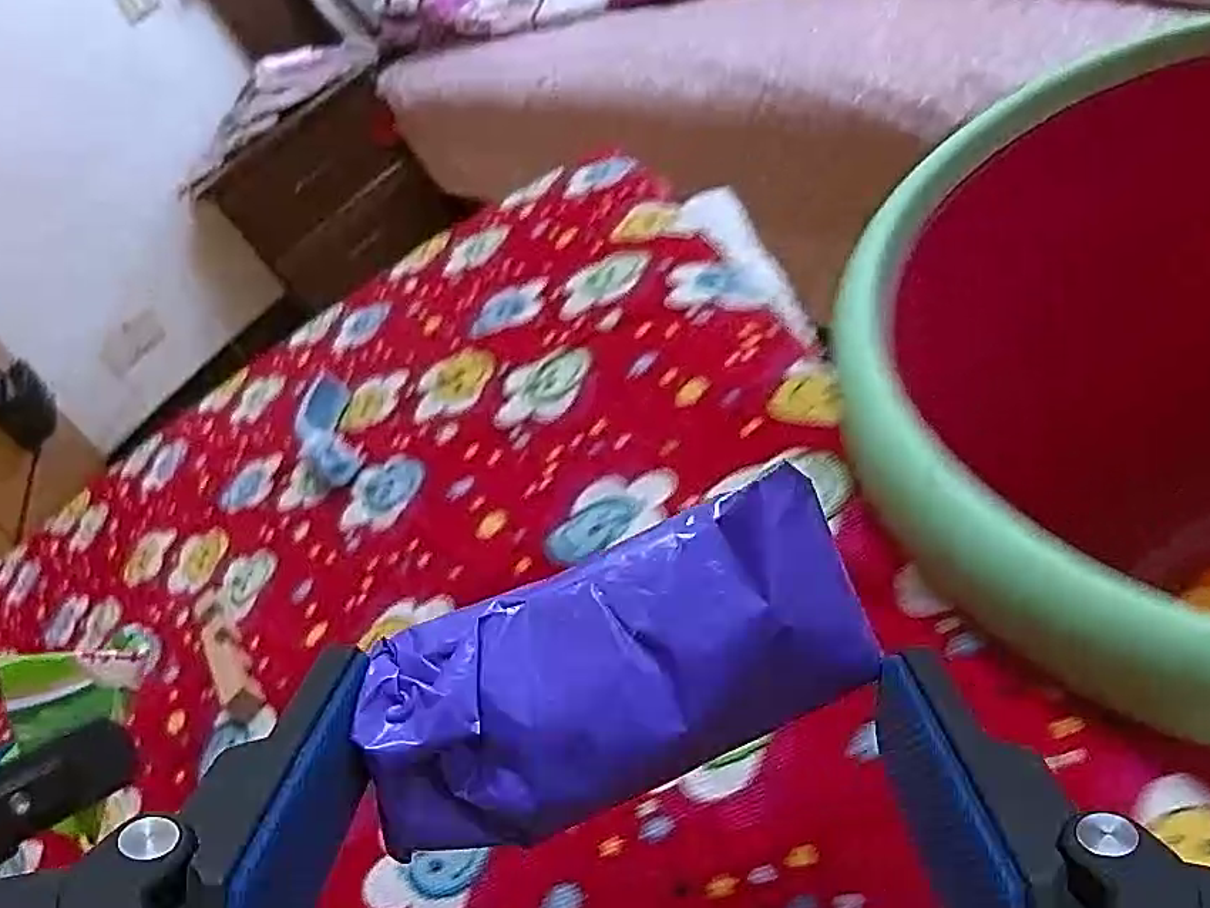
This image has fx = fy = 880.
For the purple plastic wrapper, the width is 3.0 centimeters.
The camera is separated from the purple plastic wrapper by 10.6 centimeters.
